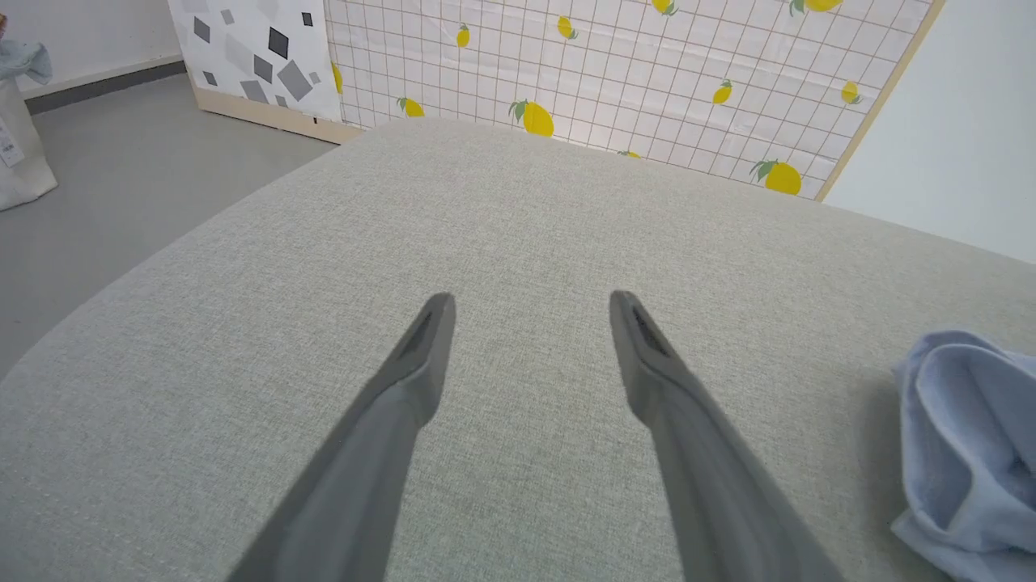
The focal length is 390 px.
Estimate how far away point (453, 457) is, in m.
0.182
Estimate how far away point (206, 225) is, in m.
0.299
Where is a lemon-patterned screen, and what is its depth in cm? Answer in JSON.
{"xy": [647, 73], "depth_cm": 84.5}
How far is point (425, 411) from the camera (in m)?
0.085
